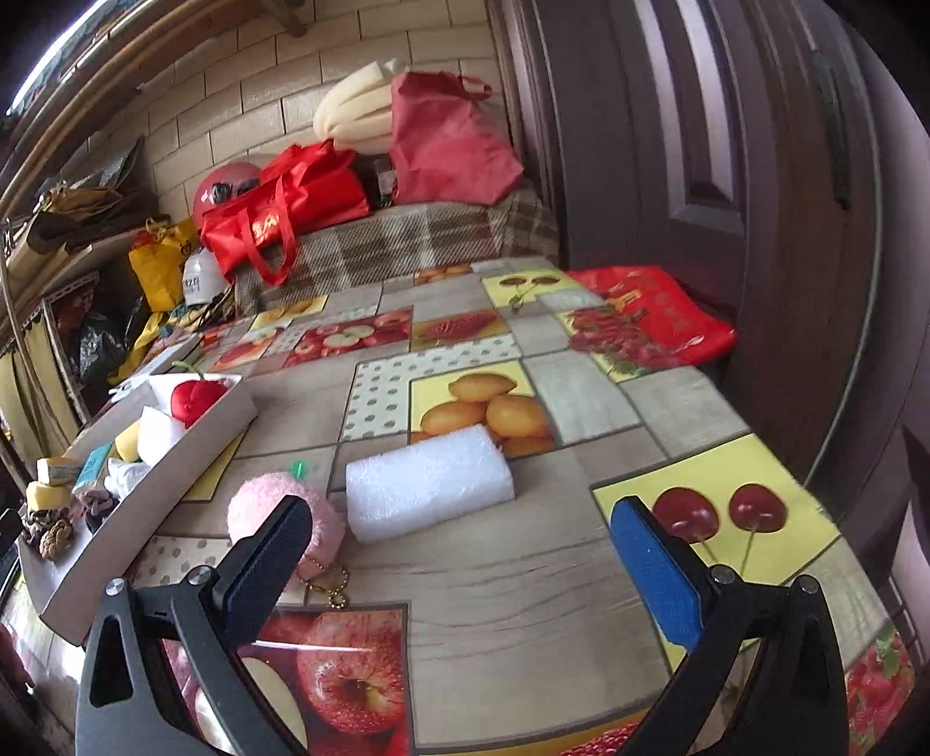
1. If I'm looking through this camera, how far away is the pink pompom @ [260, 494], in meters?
0.161 meters.
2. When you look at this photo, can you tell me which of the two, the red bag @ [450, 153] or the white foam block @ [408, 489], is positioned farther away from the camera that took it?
The red bag.
